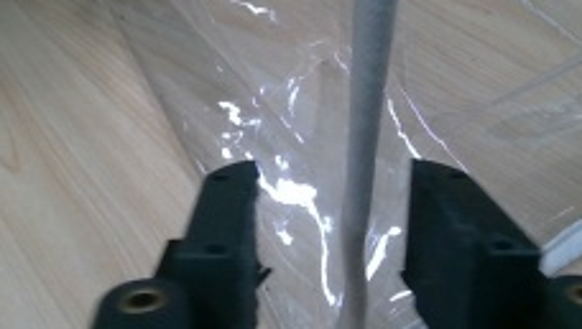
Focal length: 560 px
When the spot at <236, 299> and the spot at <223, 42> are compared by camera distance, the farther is the spot at <223, 42>.
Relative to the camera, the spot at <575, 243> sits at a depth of 20.5 centimeters.
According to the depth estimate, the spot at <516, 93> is 25.3 centimeters from the camera.
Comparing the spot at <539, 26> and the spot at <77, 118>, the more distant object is the spot at <539, 26>.
